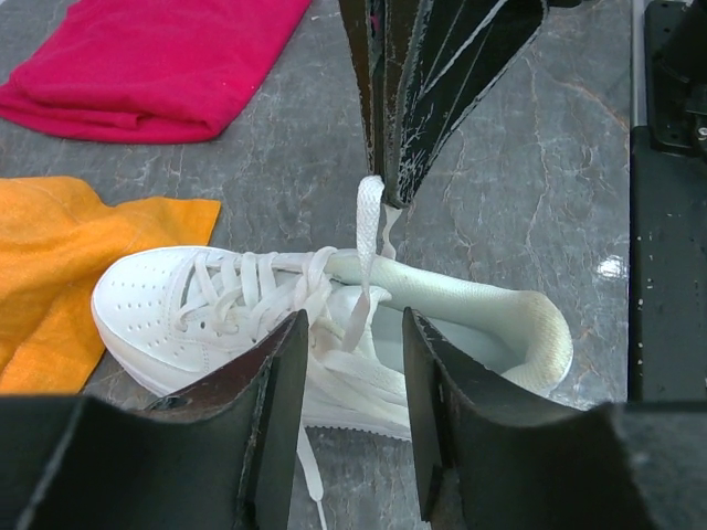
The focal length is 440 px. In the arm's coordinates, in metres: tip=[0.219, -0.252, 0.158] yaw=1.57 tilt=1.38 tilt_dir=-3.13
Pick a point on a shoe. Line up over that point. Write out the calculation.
Shoe: at (180, 309)
Spot straight below the gripper: (364, 355)
Offset right in the picture: about -0.103 m
Offset up in the picture: about 0.038 m
Picture right, in the arm's axes = (cos(yaw), sin(yaw)) = (cos(1.57), sin(1.57)) = (0.001, 1.000)
Picture up, in the arm's axes = (-sin(yaw), cos(yaw)) = (-1.000, 0.001)
Move = offset right * picture right + offset up * picture up = -0.103 * (0.001, 1.000) + 0.038 * (-1.000, 0.001) = (-0.038, -0.103) m
New position = tip + move = (0.219, -0.252) + (-0.038, -0.103) = (0.181, -0.355) m
Distance to move = sqrt((-0.038)^2 + (-0.103)^2) = 0.110 m
Already lined up (within 0.02 m)? 0.110 >= 0.02, so no
